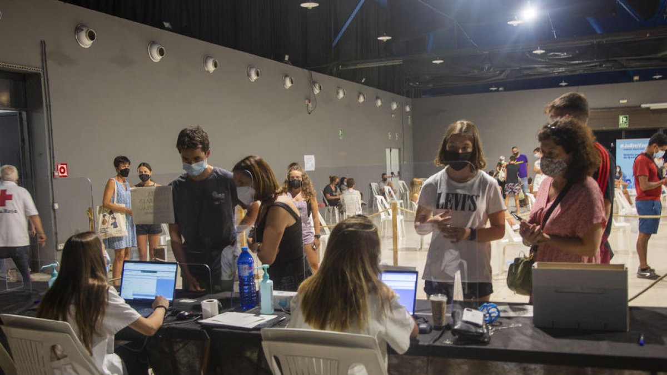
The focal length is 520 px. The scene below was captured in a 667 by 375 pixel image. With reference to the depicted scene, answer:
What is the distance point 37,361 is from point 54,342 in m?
0.14

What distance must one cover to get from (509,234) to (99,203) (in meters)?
5.16

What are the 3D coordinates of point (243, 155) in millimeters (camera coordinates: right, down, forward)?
(-1668, -595, 9523)

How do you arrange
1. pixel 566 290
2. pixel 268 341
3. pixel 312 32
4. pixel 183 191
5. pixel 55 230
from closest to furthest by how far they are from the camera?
pixel 268 341, pixel 566 290, pixel 183 191, pixel 55 230, pixel 312 32

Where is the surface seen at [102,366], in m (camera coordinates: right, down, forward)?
(-0.97, 0.75, 2.16)

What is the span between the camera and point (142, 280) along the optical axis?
2.88 m

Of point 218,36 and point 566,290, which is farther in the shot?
point 218,36

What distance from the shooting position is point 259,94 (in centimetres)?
991

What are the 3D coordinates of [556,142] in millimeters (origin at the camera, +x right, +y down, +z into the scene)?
(1010, -204, 2334)

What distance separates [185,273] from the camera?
9.84ft

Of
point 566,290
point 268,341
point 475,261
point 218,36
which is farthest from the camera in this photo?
point 218,36

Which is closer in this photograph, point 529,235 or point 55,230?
point 529,235

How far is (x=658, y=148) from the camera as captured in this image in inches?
213

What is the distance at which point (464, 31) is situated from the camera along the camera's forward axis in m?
13.0

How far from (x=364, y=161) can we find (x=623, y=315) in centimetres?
1250

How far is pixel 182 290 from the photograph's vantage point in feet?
9.93

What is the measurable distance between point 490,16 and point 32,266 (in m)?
7.33

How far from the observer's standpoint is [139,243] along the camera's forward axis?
145 inches

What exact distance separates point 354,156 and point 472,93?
19.2 feet

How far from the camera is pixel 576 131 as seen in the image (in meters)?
2.30

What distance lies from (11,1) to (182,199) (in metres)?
4.22

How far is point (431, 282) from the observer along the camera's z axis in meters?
2.58
